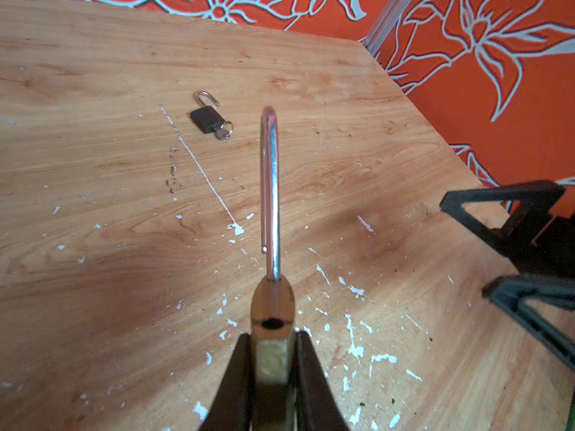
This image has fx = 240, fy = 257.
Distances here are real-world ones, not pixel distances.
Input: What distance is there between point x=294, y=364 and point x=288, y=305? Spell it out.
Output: Seventeen millimetres
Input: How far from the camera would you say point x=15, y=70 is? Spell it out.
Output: Two hundred seventeen millimetres
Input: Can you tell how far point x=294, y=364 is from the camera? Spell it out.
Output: Seventy-seven millimetres
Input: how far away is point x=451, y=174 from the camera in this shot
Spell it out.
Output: Four hundred ninety-eight millimetres
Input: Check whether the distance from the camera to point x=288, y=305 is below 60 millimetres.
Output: No
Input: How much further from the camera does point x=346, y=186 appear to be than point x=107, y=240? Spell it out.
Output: One hundred fifty-nine millimetres
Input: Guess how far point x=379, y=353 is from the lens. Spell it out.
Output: Two hundred fifty-one millimetres
